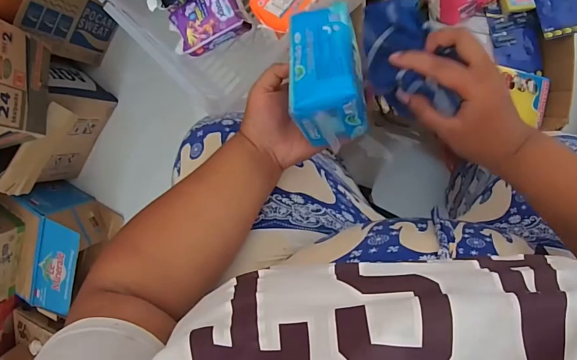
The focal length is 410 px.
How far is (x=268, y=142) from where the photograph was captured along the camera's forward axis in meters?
0.412

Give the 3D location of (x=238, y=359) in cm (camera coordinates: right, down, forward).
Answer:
(-2.4, 8.0, 16.9)

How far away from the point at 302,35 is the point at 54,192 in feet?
3.044

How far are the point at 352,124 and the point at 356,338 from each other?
9.85 inches

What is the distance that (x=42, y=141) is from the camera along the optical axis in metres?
0.787

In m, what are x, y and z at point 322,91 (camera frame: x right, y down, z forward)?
(0.029, -0.078, 0.351)

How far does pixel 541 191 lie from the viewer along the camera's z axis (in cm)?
30.7

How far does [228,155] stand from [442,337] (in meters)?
0.290

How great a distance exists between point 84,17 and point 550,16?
1.055 metres

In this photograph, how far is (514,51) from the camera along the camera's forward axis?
2.163 ft

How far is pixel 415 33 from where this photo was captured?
31.6cm

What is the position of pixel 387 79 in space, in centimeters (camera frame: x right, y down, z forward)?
(8.3, -8.7, 33.3)

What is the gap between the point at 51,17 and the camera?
2.564 ft

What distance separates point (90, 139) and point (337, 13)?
902 millimetres

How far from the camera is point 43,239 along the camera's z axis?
89.1cm

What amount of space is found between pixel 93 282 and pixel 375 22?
0.329m

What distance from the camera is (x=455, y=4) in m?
0.602

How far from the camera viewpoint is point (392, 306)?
171 mm
